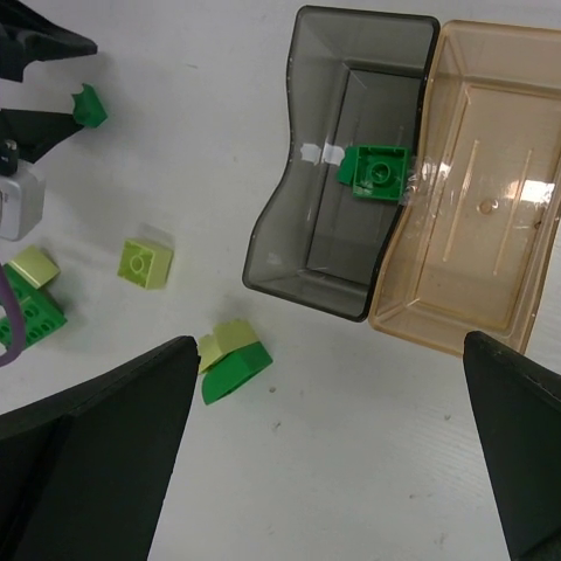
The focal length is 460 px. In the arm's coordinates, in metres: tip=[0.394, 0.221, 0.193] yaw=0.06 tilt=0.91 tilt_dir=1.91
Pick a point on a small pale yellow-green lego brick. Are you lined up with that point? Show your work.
Small pale yellow-green lego brick: pixel (30, 263)
Going straight down, the gripper lands at: (420, 311)
Error right in the image: about -0.336 m
Error up in the image: about 0.037 m
Image right, in the arm's axes = (cos(yaw), sin(yaw)) = (cos(0.06), sin(0.06)) = (0.998, 0.060)
Image up, in the arm's axes = (-sin(yaw), cos(yaw)) = (-0.060, 0.998)
Move = error right * image right + error up * image up = -0.336 * (0.998, 0.060) + 0.037 * (-0.060, 0.998) = (-0.338, 0.017) m
New position = tip + move = (0.394, 0.221) + (-0.338, 0.017) = (0.056, 0.238) m
Length of the move = sqrt((-0.338)^2 + 0.017^2) = 0.338 m
Lined up (within 0.02 m)? 0.338 >= 0.02, so no
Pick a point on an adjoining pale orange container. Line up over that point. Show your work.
Adjoining pale orange container: pixel (513, 92)
Going straight down, the gripper lands at: (420, 311)
Error right in the image: about 0.057 m
Error up in the image: about 0.131 m
Image right, in the arm's axes = (cos(yaw), sin(yaw)) = (cos(0.06), sin(0.06)) = (0.998, 0.060)
Image up, in the arm's axes = (-sin(yaw), cos(yaw)) = (-0.060, 0.998)
Move = error right * image right + error up * image up = 0.057 * (0.998, 0.060) + 0.131 * (-0.060, 0.998) = (0.049, 0.134) m
New position = tip + move = (0.394, 0.221) + (0.049, 0.134) = (0.443, 0.355) m
Length of the move = sqrt(0.049^2 + 0.134^2) = 0.143 m
Lined up to begin with (within 0.02 m)? 0.143 >= 0.02, so no
